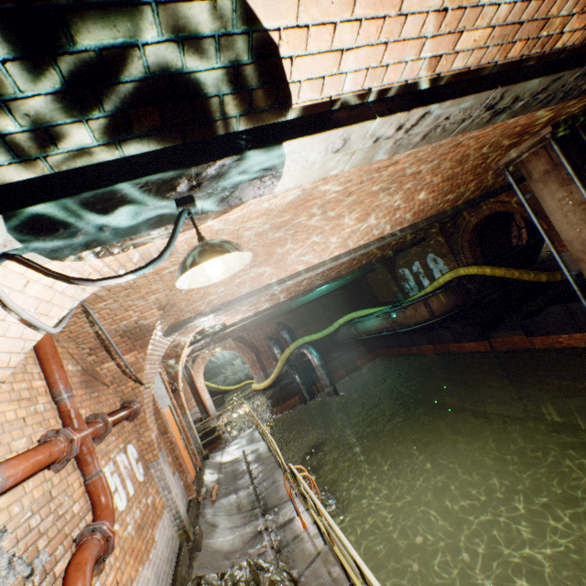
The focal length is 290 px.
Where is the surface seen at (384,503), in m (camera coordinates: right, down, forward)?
(2.08, 4.80, 6.70)

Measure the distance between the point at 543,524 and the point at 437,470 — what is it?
464cm

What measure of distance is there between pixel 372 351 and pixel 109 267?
19888 mm

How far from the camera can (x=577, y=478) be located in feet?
30.8

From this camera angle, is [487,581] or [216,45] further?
[487,581]

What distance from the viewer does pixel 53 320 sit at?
221cm

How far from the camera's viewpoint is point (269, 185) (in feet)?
6.98

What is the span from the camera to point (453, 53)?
1985 millimetres

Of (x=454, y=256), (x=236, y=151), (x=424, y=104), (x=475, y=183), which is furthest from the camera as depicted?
(x=454, y=256)

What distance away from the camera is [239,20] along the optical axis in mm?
1234

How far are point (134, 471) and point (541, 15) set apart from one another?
7008 mm

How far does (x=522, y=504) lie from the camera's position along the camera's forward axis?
384 inches

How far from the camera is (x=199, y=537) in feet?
17.9

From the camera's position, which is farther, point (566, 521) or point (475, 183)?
point (566, 521)

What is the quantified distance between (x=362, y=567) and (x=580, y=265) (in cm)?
822

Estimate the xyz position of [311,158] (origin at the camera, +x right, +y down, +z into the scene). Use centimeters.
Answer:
(13, -94, 204)

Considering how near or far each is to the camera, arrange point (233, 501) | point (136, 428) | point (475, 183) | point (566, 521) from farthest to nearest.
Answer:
point (566, 521)
point (475, 183)
point (233, 501)
point (136, 428)

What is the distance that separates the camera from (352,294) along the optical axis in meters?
23.8

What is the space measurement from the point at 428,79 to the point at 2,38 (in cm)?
231

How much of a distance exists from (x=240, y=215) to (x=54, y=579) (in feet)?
11.8

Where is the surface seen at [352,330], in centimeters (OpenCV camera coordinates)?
(370, 232, 1834)

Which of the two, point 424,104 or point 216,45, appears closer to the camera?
point 216,45

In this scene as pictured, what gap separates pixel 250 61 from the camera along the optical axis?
1.39 metres
